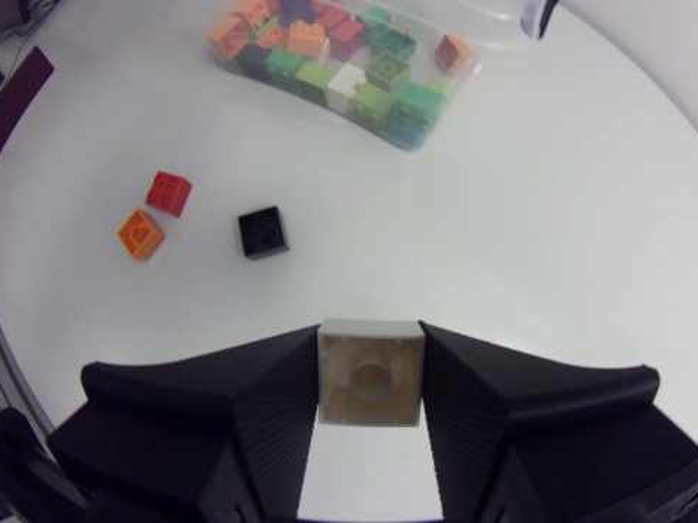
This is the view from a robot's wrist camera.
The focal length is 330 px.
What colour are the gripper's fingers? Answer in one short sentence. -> The gripper's fingers are black.
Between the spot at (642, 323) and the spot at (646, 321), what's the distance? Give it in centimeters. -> Straight-line distance, the spot at (642, 323) to the spot at (646, 321): 0.8 cm.
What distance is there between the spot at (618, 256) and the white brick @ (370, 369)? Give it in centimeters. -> As the crow flies, the spot at (618, 256) to the white brick @ (370, 369) is 30.5 cm.
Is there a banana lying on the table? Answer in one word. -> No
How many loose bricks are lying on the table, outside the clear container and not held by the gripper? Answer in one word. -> Three
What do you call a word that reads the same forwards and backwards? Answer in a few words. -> A palindrome
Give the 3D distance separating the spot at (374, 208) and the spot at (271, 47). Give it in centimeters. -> The spot at (271, 47) lies at a distance from the spot at (374, 208) of about 15.5 cm.
